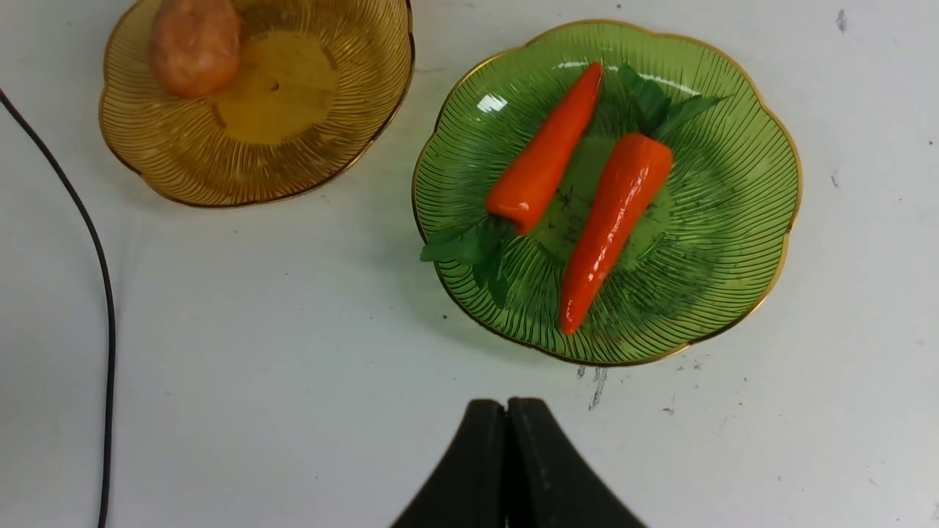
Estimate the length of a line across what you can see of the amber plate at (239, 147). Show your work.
Actual size ≈ 23.5 cm
Edge pixels: (100, 103), (400, 103)
Size in pixels = 400 - 100 = 300 px
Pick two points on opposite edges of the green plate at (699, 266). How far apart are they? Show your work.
Actual size ≈ 24.6 cm
Edge pixels: (425, 145), (786, 240)
Size in pixels = sqrt((786 - 425)^2 + (240 - 145)^2) = 373 px
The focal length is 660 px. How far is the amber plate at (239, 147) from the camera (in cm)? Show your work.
Distance from the camera = focal length * actual size / size in pixels = 660 * 23.5 / 300 = 51.7 cm
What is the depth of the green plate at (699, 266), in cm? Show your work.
Distance from the camera = focal length * actual size / size in pixels = 660 * 24.6 / 373 = 43.5 cm
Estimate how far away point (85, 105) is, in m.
0.564
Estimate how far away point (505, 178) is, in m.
0.450
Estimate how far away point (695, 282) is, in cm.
43.7
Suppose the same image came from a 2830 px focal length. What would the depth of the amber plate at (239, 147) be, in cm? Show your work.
Distance from the camera = focal length * actual size / size in pixels = 2830 * 23.5 / 300 = 221.7 cm
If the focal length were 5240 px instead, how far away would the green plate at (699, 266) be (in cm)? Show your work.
Distance from the camera = focal length * actual size / size in pixels = 5240 * 24.6 / 373 = 345.6 cm
